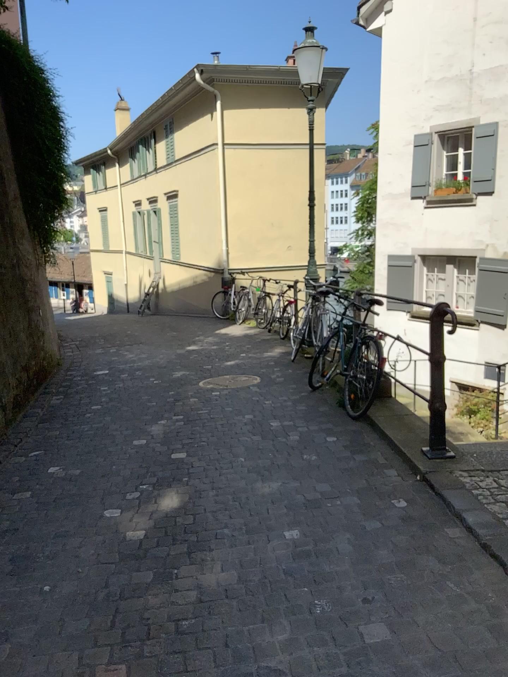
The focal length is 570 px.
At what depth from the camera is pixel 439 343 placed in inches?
134

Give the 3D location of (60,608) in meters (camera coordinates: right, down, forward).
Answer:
(-0.79, 1.11, 2.33)

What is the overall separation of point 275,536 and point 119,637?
91 cm

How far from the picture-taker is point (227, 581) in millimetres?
2432

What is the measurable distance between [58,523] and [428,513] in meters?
1.96

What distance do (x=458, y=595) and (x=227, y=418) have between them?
292cm

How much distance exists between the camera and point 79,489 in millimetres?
3535

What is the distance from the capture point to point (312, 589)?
2.33 metres

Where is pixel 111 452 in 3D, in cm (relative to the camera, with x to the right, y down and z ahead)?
(-106, 85, 420)

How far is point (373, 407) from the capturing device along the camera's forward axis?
480 centimetres

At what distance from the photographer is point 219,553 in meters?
2.68

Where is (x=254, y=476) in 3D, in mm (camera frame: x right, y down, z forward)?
(-7, 873, 3564)

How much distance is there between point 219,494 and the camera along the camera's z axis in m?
3.32

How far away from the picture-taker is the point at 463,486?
312cm

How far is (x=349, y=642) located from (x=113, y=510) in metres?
1.65

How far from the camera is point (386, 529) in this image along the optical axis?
2773mm
